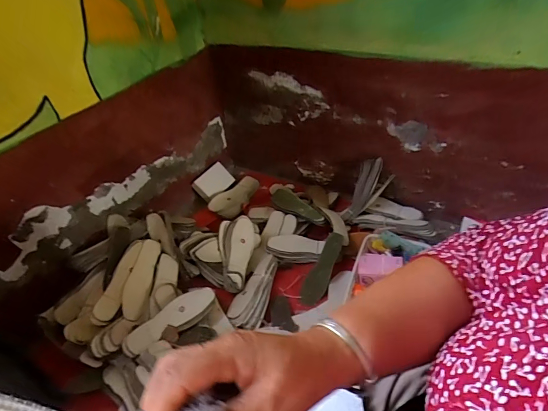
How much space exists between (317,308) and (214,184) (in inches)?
28.46

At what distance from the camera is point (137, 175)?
119.1 cm

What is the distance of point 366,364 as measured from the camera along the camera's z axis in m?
0.25

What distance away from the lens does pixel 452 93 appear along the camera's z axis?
3.023ft

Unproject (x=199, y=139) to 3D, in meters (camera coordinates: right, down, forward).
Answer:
(-0.298, -0.265, 1.412)

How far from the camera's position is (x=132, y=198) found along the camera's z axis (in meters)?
1.18

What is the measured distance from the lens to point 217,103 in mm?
1419

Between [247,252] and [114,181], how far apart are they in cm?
47.3

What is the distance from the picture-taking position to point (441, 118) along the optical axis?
98.1cm

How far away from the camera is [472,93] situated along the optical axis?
0.90 meters

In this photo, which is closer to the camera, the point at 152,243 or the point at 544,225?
the point at 544,225

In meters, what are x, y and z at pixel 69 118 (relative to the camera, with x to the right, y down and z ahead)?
(-0.552, -0.235, 0.953)

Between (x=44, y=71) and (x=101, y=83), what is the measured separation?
0.573 ft

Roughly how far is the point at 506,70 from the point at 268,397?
94.7 cm

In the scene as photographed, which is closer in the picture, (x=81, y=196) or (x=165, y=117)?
(x=81, y=196)

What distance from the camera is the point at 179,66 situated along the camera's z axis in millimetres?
1278

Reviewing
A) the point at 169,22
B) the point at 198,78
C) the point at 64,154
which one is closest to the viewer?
the point at 64,154

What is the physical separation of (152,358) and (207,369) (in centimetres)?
70.7

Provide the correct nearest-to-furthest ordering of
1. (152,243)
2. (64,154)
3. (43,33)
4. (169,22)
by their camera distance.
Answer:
(43,33) < (64,154) < (152,243) < (169,22)

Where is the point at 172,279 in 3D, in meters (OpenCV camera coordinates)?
(-0.294, 0.214, 1.020)

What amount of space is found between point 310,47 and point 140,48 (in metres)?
0.55

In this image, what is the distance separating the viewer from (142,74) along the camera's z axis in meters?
1.16

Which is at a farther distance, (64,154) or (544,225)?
(64,154)
